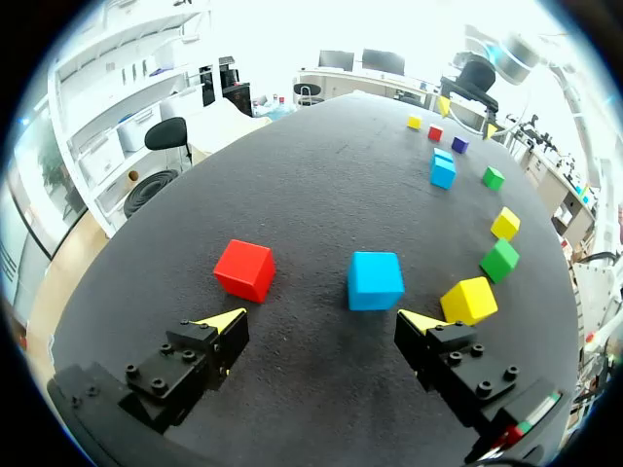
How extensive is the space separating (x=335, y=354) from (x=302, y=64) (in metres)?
3.36

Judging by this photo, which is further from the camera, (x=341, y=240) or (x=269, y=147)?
(x=269, y=147)

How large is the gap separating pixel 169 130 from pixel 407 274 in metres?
0.97

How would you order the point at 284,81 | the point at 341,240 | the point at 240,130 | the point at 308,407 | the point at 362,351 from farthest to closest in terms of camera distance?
1. the point at 284,81
2. the point at 240,130
3. the point at 341,240
4. the point at 362,351
5. the point at 308,407

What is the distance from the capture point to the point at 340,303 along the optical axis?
141 mm

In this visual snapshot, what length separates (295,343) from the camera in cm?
12.0

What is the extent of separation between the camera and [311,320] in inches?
5.15

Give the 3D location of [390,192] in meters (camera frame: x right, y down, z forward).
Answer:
(0.082, -0.054, 0.228)

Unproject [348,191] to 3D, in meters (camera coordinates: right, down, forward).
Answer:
(0.030, -0.052, 0.223)

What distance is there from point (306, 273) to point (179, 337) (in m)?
0.11

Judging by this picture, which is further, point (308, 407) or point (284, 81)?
point (284, 81)

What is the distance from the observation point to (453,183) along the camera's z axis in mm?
259

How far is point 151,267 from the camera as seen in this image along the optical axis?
145 millimetres

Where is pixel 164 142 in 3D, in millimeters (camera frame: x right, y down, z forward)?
(-679, -416, 626)

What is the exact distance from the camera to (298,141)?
308mm

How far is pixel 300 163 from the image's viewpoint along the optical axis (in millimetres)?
259

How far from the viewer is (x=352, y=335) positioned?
125 mm

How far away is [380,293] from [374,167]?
0.653 ft

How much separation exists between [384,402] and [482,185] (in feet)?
1.19

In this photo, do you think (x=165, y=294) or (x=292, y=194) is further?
(x=292, y=194)

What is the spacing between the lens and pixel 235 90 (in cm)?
123.6

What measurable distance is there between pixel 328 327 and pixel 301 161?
21.2 cm

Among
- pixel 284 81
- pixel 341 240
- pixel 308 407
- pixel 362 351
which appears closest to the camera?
pixel 308 407
